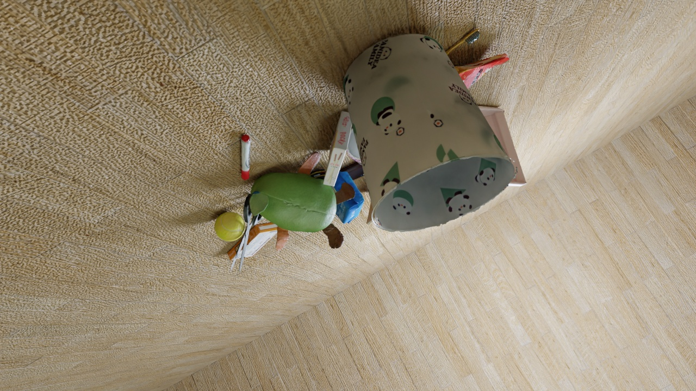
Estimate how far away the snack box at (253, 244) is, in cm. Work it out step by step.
Opposite edges: (230, 259), (272, 223)
Actual size parallel to the image plane ≈ 14.8 cm
Size in pixels = √((272 − 230)² + (259 − 223)²) = 55 px
Focal length ≈ 500 px
Distance from the camera = focal length × actual size ÷ size in pixels = 500 × 14.8 ÷ 55 = 134.5 cm
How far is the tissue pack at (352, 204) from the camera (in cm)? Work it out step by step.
Opposite edges: (346, 171), (349, 222)
Actual size parallel to the image plane ≈ 12.4 cm
Size in pixels = √((349 − 346)² + (222 − 171)²) = 51 px
Distance from the camera = focal length × actual size ÷ size in pixels = 500 × 12.4 ÷ 51 = 121.6 cm
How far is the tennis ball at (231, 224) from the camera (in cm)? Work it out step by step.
Opposite edges: (214, 226), (245, 226)
Actual size parallel to the image plane ≈ 6.8 cm
Size in pixels = 245 − 214 = 31 px
Distance from the camera = focal length × actual size ÷ size in pixels = 500 × 6.8 ÷ 31 = 109.7 cm
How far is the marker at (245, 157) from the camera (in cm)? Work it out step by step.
Opposite edges: (245, 134), (245, 180)
Actual size parallel to the image plane ≈ 8.3 cm
Size in pixels = 180 − 134 = 46 px
Distance from the camera = focal length × actual size ÷ size in pixels = 500 × 8.3 ÷ 46 = 90.2 cm
